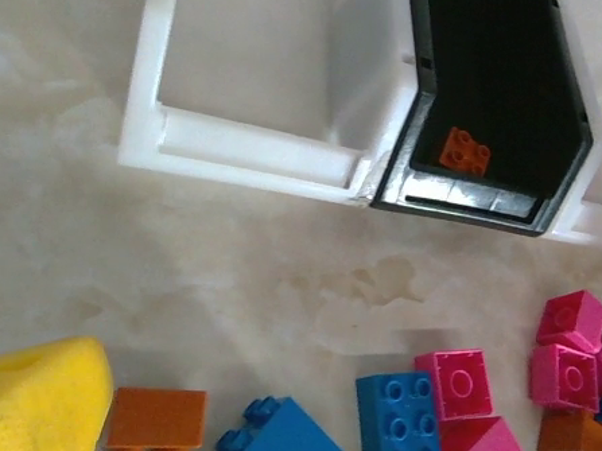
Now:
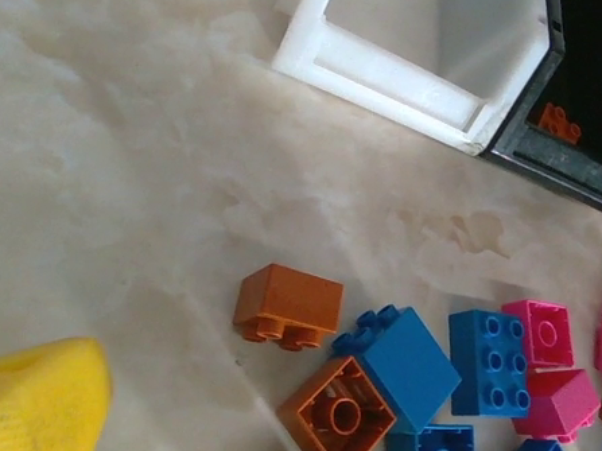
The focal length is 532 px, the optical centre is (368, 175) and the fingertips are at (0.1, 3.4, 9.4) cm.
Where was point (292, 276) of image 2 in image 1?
[143, 397]
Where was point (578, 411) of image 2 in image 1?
out of view
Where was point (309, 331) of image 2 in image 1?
out of view
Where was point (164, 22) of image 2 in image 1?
[2, 129]
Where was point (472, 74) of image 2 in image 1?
[351, 123]
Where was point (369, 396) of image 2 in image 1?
out of view
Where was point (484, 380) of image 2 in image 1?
out of view
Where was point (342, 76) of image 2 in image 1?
[194, 158]
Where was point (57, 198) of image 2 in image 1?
out of view
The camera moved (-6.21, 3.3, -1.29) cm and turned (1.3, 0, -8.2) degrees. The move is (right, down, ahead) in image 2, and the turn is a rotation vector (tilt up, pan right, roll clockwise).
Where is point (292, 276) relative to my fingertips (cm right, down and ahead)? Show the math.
Same point in image 1: (143, 397)
Lens distortion: small
Without the rotation = (143, 397) rotated by (-1.3, 0, 8.2) degrees = (110, 376)
Shift in x = 110 - 292 = -182 px
Pixels from centre = 110 - 368 = -258 px
Depth = (focal length · move right - pixels from centre · move ahead) / shift = (532 · (-6.21) - (-258) · (-1.29)) / (-182) = (-3303.72 - 332.82) / (-182) = -3636.54 / (-182) = 20.0 cm
Right of the camera = (x - centre x) · depth / focal length = (292 - 368) · 20.0 / 532 = -2.9 cm
Down from the camera = (y - centre y) · depth / focal length = (276 - 175) · 20.0 / 532 = 3.8 cm
From the fingertips = (right, down, depth) - fingertips = (-2.9, 3.8, 20.0) - (0.1, 3.4, 9.4) = (-3.0, 0.4, 10.6) cm
Between the fingers? no
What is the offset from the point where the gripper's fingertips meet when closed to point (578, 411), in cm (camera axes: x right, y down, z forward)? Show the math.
Same point in image 1: out of view, so can't triangulate
Depth by eye ≈ 25.3 cm
Right of the camera ≈ 10.1 cm
Down from the camera ≈ 11.4 cm
From the fingertips = (right, down, depth) - fingertips = (10.1, 11.4, 25.3) - (0.1, 3.4, 9.4) = (10.0, 8.0, 15.9) cm
Between the fingers? no
